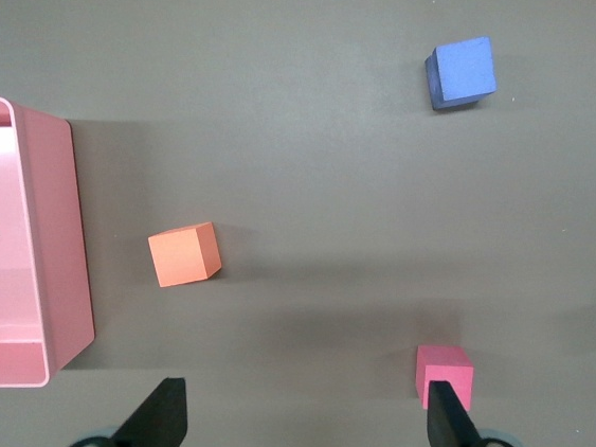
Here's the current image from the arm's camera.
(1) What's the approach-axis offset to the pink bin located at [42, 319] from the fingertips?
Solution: About 0.286 meters along the axis.
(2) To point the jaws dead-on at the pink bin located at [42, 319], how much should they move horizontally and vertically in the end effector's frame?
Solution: Move the gripper 0.317 meters left and 0.058 meters down.
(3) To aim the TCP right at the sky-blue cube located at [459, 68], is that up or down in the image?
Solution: Looks like up.
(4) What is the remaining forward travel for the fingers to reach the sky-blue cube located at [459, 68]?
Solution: 0.299 meters along the approach axis.
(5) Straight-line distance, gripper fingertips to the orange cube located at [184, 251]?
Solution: Distance is 0.362 meters.
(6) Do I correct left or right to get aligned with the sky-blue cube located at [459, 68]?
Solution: I'd say right.
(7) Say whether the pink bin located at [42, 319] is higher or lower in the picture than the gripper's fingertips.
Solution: The pink bin located at [42, 319] is higher in the picture.
